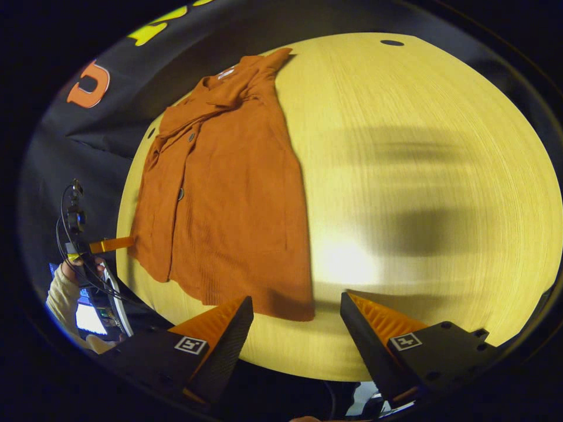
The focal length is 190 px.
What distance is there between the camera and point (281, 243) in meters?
0.171

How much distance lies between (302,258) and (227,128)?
0.245 metres

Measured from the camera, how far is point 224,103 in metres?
0.257

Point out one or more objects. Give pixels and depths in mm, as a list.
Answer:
- worktop (424, 176): 132 mm

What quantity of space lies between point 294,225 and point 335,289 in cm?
7.4

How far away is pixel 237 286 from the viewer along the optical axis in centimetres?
18.1

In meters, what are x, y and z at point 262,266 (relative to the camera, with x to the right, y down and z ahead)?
(-0.019, 0.060, 0.174)

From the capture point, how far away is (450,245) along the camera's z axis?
107mm

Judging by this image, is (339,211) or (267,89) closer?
(339,211)

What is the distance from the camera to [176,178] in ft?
0.960

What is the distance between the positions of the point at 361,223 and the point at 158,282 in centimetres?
37.3

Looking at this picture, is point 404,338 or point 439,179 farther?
point 439,179

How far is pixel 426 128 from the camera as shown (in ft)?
0.454

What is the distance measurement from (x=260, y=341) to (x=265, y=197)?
184mm

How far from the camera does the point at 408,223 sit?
13.1 centimetres

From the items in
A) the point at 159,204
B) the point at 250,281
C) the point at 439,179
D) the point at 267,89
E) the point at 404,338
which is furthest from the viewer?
the point at 159,204

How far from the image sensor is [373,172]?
157 mm

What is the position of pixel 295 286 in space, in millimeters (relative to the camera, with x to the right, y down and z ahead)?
(12, 76, 155)
